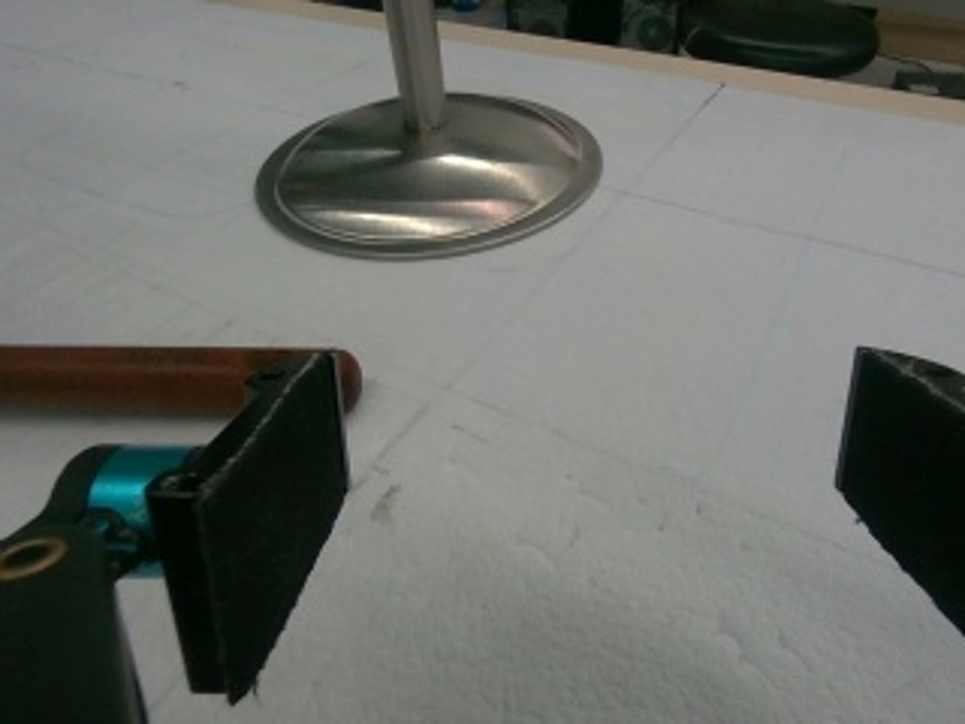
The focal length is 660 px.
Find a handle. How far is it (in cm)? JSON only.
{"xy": [164, 381], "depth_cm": 17.5}
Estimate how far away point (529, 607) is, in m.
0.136
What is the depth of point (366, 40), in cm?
41.4
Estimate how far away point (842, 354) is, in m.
0.189
